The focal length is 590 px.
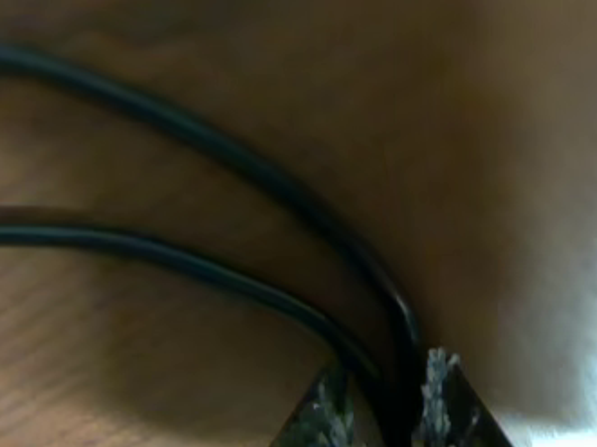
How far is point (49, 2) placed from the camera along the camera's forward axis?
0.322 feet

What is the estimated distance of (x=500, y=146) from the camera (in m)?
0.085

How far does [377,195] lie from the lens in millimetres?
92

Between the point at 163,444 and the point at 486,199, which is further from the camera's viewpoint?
the point at 163,444

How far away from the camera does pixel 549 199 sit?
0.279 feet

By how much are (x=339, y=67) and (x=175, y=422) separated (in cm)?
6.9

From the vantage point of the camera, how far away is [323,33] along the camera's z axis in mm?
88

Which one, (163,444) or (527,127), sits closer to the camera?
(527,127)

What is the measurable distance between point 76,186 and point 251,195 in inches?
1.21

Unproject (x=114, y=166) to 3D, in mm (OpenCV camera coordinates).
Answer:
(-30, -9, 102)

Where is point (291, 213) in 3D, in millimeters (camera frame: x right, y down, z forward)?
(-1, -2, 95)

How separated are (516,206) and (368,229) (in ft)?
0.077

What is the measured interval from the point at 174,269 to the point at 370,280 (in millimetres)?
33

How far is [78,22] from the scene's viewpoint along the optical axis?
3.84 inches

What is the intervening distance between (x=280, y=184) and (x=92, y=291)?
0.040m

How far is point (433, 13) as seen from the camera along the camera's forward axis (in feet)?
0.274

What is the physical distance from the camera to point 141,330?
10.7 cm

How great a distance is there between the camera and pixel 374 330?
0.095 metres

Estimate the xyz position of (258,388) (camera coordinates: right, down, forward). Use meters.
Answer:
(-0.006, 0.029, 0.104)

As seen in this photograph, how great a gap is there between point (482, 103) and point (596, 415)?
54mm

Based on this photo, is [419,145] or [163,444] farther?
[163,444]
